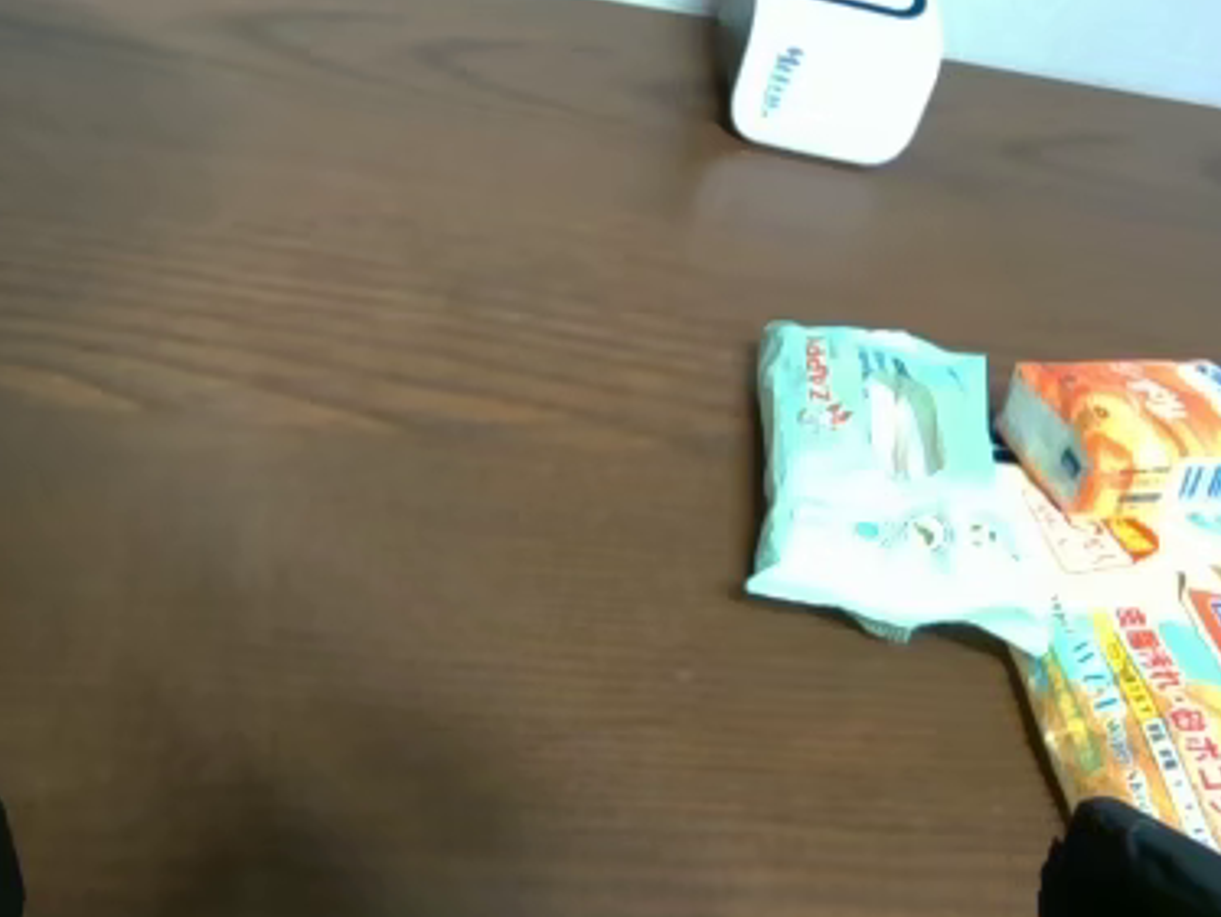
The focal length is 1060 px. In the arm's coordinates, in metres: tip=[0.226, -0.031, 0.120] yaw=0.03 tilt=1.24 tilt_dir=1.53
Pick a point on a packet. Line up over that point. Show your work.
Packet: at (886, 536)
Spot straight below the gripper: below the image
Gap right in the image ≈ 0.126 m
Gap up in the image ≈ 0.154 m
Image right, in the arm's axes = (cos(yaw), sin(yaw)) = (cos(0.03), sin(0.03)) = (1.000, 0.030)
Image up, in the arm's axes = (-sin(yaw), cos(yaw)) = (-0.030, 1.000)
Move = gap right × image right + gap up × image up = 0.126 × (1.000, 0.030) + 0.154 × (-0.030, 1.000) = (0.121, 0.158) m
Target = tip + move = (0.226, -0.031) + (0.121, 0.158) = (0.347, 0.127) m
Length of the move = √(0.121² + 0.158²) = 0.199 m
Lined up already (within 0.02 m)? 0.199 ≥ 0.02, so no
